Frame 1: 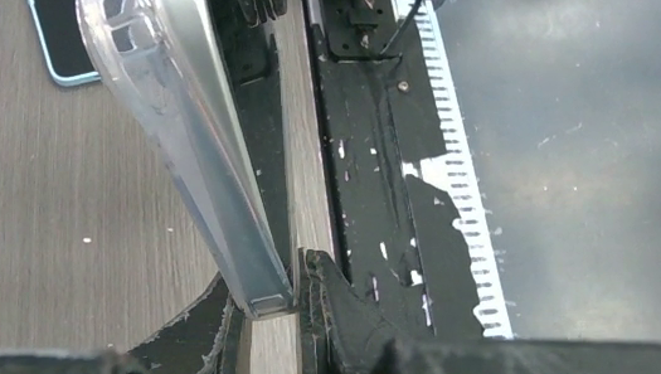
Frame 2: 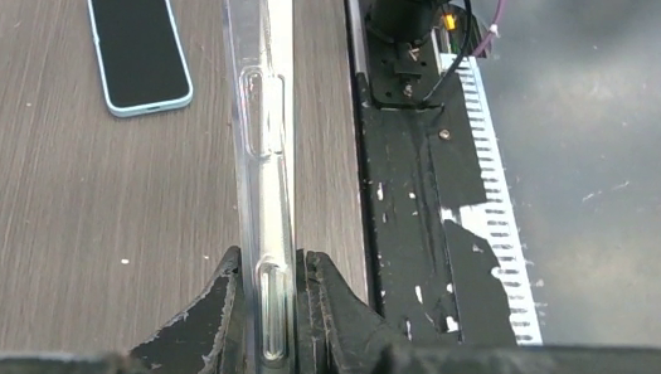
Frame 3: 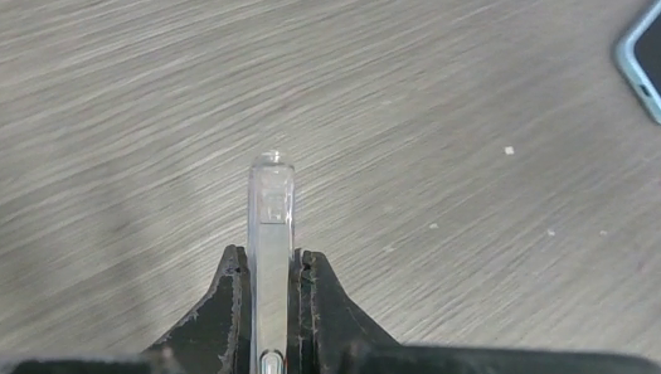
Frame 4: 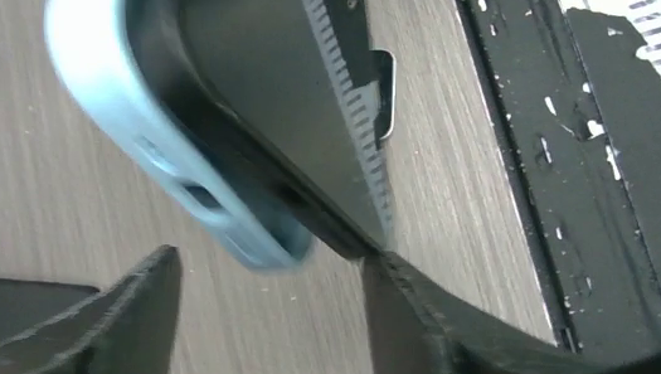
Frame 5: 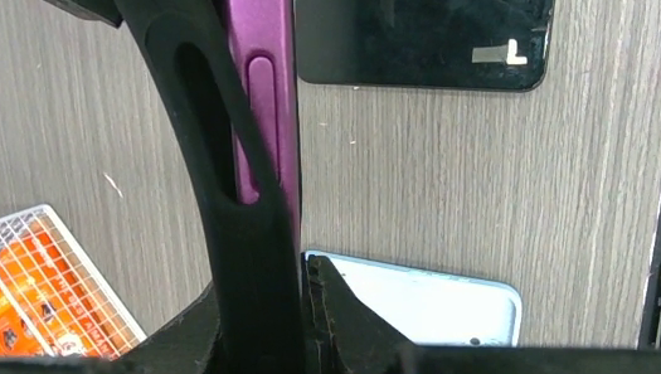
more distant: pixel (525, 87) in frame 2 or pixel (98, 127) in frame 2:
pixel (525, 87) in frame 2
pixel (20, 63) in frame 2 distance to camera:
0.476 m
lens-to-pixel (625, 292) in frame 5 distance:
0.325 m
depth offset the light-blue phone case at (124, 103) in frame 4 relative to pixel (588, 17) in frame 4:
-0.329 m
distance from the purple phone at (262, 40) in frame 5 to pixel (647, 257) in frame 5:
0.320 m
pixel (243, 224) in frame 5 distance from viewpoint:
0.067 m
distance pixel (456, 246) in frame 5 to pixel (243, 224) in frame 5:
0.298 m
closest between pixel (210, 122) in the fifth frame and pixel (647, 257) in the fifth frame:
pixel (210, 122) in the fifth frame
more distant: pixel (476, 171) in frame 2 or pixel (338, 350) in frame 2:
pixel (476, 171) in frame 2
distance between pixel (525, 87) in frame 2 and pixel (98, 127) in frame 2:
0.416 m
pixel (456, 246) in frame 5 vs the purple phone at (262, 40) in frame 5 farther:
pixel (456, 246) in frame 5
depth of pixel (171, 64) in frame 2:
0.492 m
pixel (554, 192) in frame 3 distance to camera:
0.378 m
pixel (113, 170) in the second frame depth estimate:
0.444 m
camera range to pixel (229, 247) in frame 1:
0.094 m
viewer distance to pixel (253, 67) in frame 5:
0.063 m
